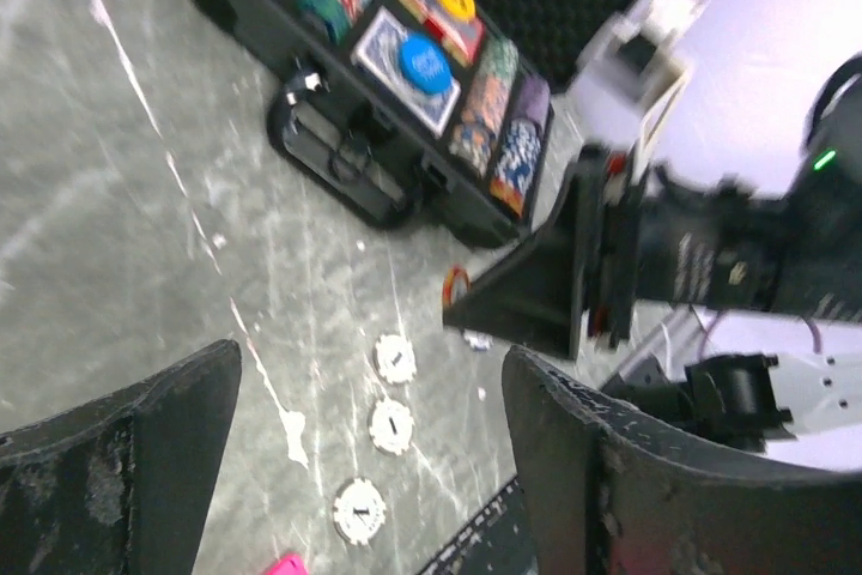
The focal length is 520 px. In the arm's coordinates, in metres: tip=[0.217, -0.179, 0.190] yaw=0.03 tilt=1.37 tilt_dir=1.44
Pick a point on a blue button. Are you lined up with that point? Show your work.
Blue button: at (423, 60)
Going straight down, the gripper lands at: (173, 431)
Offset right in the image ~ 0.111 m
Offset up in the image ~ 0.280 m
Image right, in the arm's axes = (cos(yaw), sin(yaw)) = (cos(0.03), sin(0.03)) = (1.000, 0.030)
Image up, in the arm's axes = (-sin(yaw), cos(yaw)) = (-0.030, 1.000)
Move = offset right * image right + offset up * image up = 0.111 * (1.000, 0.030) + 0.280 * (-0.030, 1.000) = (0.103, 0.283) m
Target = tip + move = (0.217, -0.179) + (0.103, 0.283) = (0.320, 0.104) m
Length of the move = sqrt(0.103**2 + 0.283**2) = 0.301 m
Lined up (within 0.02 m)? 0.301 >= 0.02, so no
